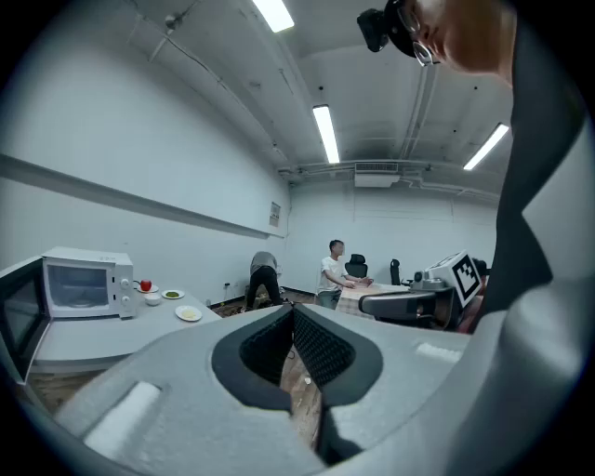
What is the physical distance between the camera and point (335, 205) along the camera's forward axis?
351.5 centimetres

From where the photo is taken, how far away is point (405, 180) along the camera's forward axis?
8.287ft

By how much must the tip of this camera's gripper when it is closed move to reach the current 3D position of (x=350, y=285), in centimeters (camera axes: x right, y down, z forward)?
(70.2, 57.7, 154.9)

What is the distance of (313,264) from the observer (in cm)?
349.9

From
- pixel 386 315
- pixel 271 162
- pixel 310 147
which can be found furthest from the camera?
pixel 271 162

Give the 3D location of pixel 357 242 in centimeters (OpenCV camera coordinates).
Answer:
(152.0, 14.0, 319.6)

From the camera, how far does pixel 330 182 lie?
3641 millimetres

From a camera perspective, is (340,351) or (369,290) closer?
(340,351)

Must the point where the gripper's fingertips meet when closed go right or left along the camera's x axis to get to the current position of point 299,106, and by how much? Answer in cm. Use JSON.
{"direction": "right", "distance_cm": 8.3}

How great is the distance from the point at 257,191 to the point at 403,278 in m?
3.73

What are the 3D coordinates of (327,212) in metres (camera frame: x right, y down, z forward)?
(0.876, -0.624, 3.571)

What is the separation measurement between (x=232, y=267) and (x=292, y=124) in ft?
9.14

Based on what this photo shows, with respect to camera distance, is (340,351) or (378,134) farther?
(378,134)

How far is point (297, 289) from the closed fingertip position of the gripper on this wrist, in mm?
3694

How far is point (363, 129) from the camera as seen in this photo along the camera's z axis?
2.01 m

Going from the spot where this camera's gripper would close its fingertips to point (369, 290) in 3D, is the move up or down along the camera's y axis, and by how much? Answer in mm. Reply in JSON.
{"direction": "down", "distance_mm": 599}

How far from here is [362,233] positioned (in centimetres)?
318.1

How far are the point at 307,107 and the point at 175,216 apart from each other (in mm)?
2459

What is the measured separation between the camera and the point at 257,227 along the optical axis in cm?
276.0

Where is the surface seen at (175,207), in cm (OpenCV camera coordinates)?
(-140.1, -33.8, 135.5)

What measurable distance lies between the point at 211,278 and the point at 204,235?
0.69 meters

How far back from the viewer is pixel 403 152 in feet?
7.08

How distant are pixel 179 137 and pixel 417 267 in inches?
189.78

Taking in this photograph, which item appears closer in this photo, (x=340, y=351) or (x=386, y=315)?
(x=340, y=351)

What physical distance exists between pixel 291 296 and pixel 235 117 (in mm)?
3745

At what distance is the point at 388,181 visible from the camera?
273.4 centimetres

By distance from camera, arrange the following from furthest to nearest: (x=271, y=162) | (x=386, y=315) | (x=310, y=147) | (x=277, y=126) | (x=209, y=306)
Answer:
(x=271, y=162) > (x=310, y=147) > (x=277, y=126) > (x=209, y=306) > (x=386, y=315)
